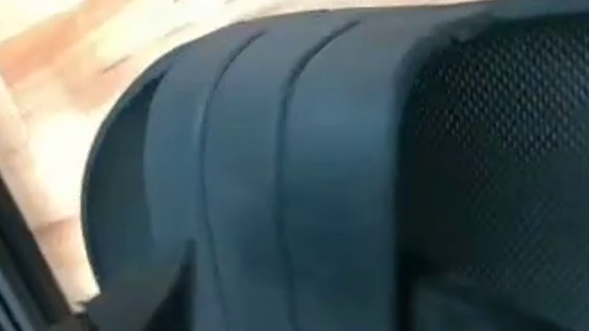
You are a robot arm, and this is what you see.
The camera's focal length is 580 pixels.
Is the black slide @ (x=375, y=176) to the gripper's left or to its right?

It's right for the black slide @ (x=375, y=176).

